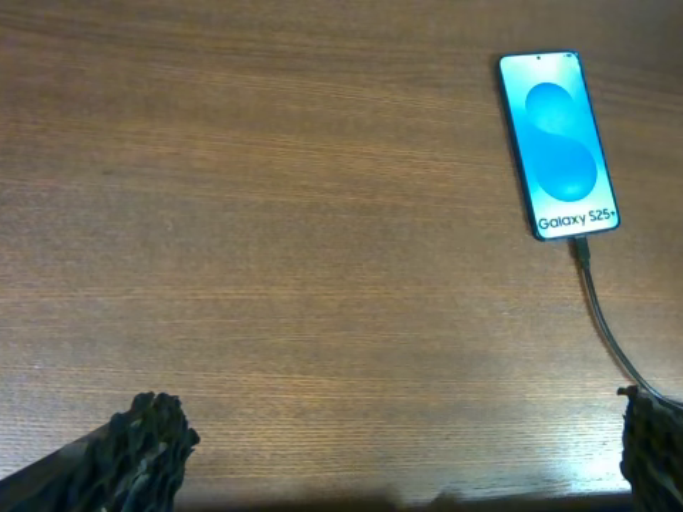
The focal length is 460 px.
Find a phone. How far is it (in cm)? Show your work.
Pixel: (561, 162)
Edges: (535, 53), (579, 234)
Span in the image = √((579 − 535)² + (234 − 53)²) = 186 px
Physical span ≈ 15.6 cm
Distance from the camera = focal length × physical span ÷ span in the image = 460 × 15.6 ÷ 186 = 38.6 cm
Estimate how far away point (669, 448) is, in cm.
8.0
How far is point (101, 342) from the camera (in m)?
0.293
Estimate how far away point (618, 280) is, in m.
0.373
